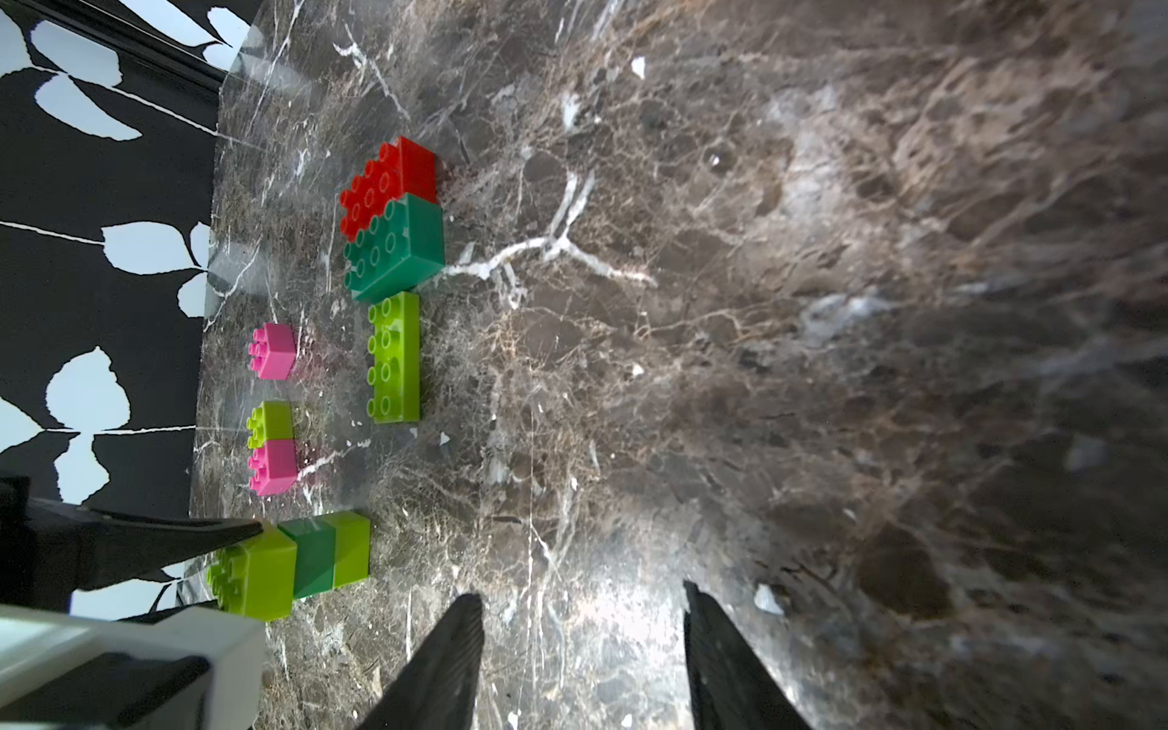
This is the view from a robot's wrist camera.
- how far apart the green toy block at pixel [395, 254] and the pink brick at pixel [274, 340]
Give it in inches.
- 8.2 in
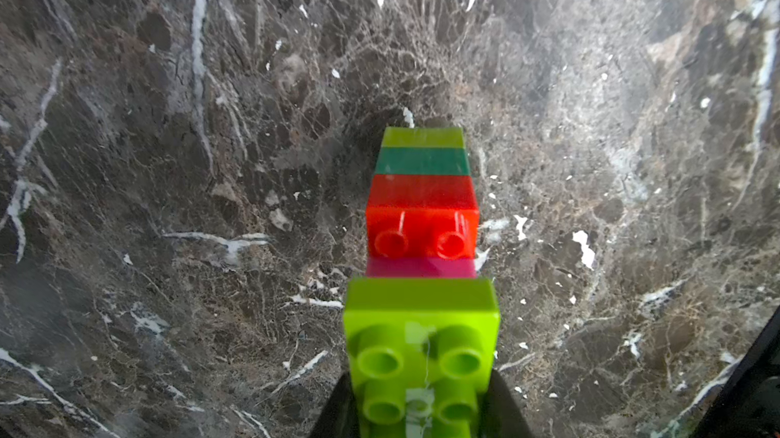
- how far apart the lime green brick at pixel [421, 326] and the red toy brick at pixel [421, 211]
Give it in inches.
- 1.3 in
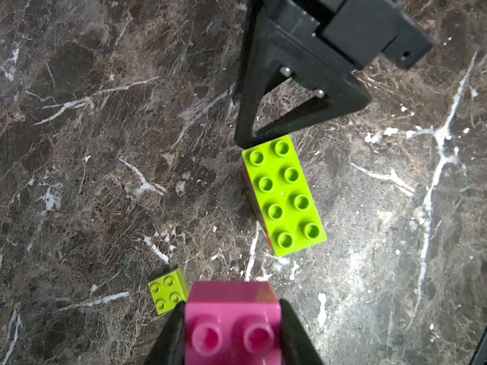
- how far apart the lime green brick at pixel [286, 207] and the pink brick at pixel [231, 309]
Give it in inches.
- 3.1 in
